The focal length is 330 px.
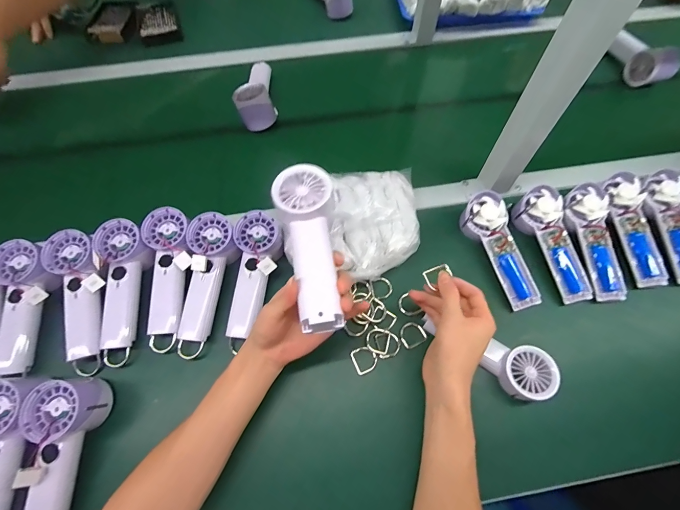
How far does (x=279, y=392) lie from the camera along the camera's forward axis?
44.1cm

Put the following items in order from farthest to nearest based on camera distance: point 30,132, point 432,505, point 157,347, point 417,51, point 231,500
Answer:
1. point 417,51
2. point 30,132
3. point 157,347
4. point 231,500
5. point 432,505

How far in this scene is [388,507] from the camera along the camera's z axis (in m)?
0.40

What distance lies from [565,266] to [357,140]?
1.451 feet

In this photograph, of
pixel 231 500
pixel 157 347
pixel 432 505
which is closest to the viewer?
pixel 432 505

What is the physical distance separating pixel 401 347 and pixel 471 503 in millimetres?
178

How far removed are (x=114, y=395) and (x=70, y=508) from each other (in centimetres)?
11.7

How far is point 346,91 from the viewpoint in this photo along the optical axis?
0.88m

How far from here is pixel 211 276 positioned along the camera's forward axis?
45.9 cm

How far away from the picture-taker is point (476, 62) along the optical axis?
865mm

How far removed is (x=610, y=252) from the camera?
1.592 ft

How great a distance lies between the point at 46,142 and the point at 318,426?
770 mm

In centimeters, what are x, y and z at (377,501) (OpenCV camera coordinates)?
(4.5, 29.8, 40.4)

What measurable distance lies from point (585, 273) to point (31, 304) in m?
0.76

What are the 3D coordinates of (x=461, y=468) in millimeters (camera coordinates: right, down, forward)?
(121, 212, 332)

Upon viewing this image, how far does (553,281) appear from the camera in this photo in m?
0.48

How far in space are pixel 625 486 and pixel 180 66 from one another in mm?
1461

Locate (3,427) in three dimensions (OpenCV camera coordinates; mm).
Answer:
(-360, 186, 358)

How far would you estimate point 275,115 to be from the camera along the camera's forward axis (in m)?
0.64

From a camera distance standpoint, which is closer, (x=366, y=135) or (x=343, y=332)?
(x=343, y=332)

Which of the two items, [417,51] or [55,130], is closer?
[55,130]

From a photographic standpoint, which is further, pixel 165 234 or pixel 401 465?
pixel 165 234

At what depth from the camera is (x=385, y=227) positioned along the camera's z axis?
48.5 cm
